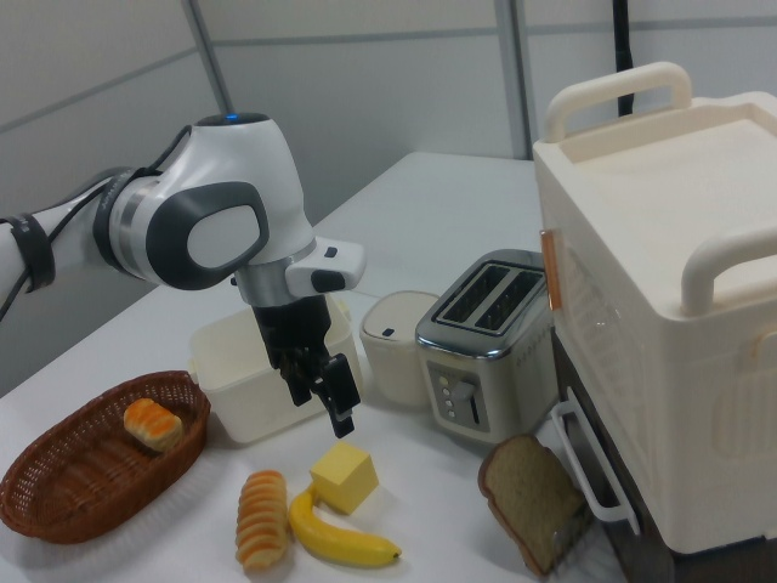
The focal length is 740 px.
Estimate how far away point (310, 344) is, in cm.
75.1
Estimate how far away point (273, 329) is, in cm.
74.1
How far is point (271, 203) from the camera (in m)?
0.675
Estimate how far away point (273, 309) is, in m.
0.740
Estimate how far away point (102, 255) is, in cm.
68.1
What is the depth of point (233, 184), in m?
0.644
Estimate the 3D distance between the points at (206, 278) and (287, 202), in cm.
10.7
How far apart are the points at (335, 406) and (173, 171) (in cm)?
28.1
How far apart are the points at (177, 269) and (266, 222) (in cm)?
9.7
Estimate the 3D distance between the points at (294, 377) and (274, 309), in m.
0.137
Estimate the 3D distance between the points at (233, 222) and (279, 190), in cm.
6.5
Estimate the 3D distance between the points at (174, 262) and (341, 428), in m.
0.271
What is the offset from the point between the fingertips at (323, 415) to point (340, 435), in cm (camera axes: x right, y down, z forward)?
2.2, 1.4, -4.3
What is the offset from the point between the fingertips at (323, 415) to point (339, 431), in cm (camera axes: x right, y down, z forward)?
2.1, 0.9, -4.6
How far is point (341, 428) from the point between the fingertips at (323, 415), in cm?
5.7
